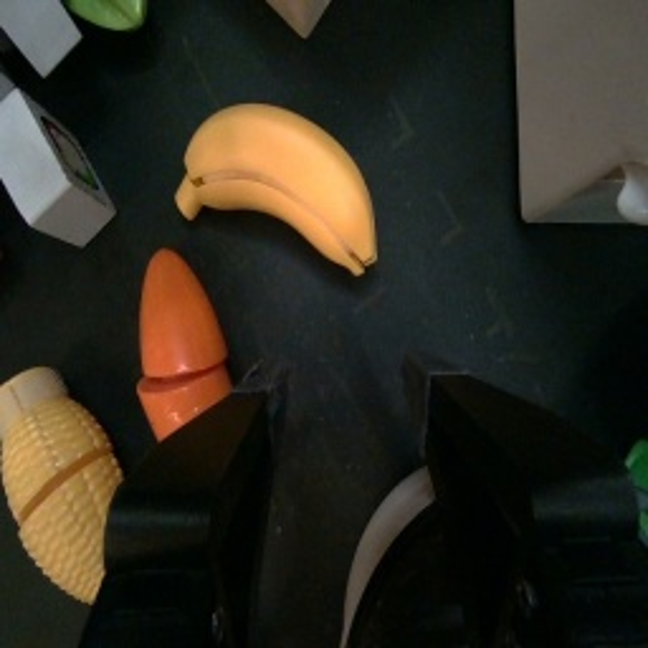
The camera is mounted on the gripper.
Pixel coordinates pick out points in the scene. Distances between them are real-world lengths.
1. Tell me the distance between pixel column 464, row 203 and pixel column 451, row 44.
Approximately 6.6 centimeters
2. How far does pixel column 464, row 203 lie from the point of view of this shot?
Approximately 20.6 centimeters
3. Where along the depth axis is pixel column 97, row 330, counting from the camera?
Approximately 20.2 centimeters
4. Give me the range from the camera to pixel column 560, row 345.
Approximately 20.1 centimeters
5. Work out how far pixel column 497, row 41 is from the camera's viewpoint.
Approximately 21.2 centimeters
6. Straight-line distance, pixel column 560, row 345 to pixel column 97, row 330?
Approximately 23.7 centimeters
7. depth from camera for pixel column 259, row 325
Approximately 20.2 centimeters
8. How far do you reckon pixel column 259, row 325 is from pixel column 150, row 72?
Approximately 11.9 centimeters
